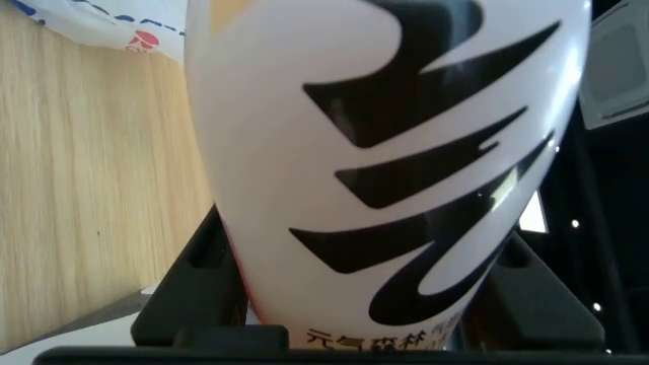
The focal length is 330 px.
Question: Which one is farther, camera-wise: the point at (x=166, y=167) or the point at (x=506, y=203)?
Answer: the point at (x=166, y=167)

Question: how far away is the point at (x=506, y=203) from the point at (x=310, y=306)
(in cm)
Answer: ~4.3 cm

Question: What is the depth value of the point at (x=255, y=196) in cm?
Answer: ~5.8 cm

Question: Not the pixel distance, the real one: how far is the point at (x=154, y=335) from the point at (x=334, y=309) in cm?
Answer: ~3.6 cm

Question: Less than 2.6 cm from the camera: is that where the point at (x=310, y=274) is?
Answer: no

Question: Roughly how far is the point at (x=166, y=167) from the point at (x=255, y=196) in the actual scene in cm?
Answer: ~19.5 cm

Question: How far away from the viewer does the point at (x=310, y=306) sit in cm?
Answer: ~7.0 cm

